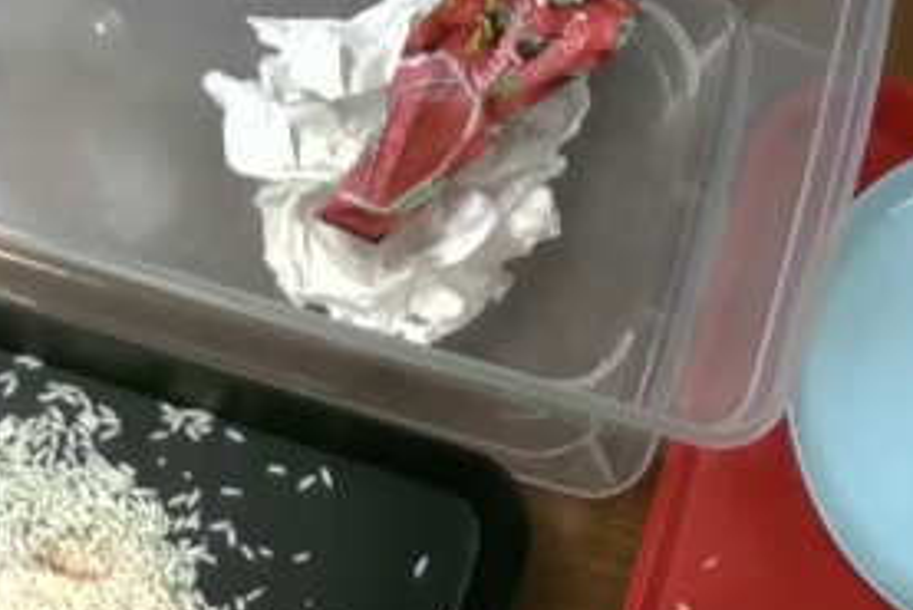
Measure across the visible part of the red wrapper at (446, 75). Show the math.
Actual size ≈ 4.1 cm
Edge pixels: (409, 34), (495, 129)
Apparent size = √((495 − 409)² + (129 − 34)²) = 128 px
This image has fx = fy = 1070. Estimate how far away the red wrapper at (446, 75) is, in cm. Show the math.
Depth = focal length × actual size ÷ apparent size = 1070 × 4.1 ÷ 128 = 34.3 cm
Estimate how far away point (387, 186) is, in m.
0.307
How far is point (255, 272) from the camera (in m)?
0.343
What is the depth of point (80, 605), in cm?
32.1
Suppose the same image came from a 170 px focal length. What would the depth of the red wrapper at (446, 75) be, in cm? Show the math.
Depth = focal length × actual size ÷ apparent size = 170 × 4.1 ÷ 128 = 5.4 cm
